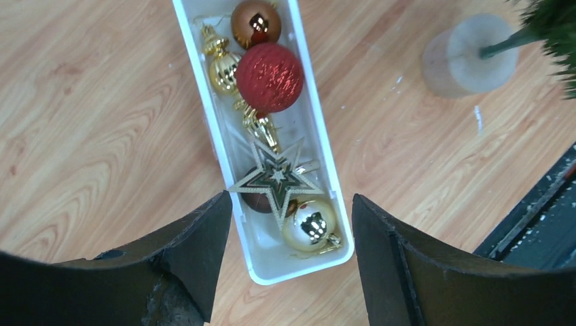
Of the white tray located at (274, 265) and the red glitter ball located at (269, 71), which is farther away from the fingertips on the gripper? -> white tray
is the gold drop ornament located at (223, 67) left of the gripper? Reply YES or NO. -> YES
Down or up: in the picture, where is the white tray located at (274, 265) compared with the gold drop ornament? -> down
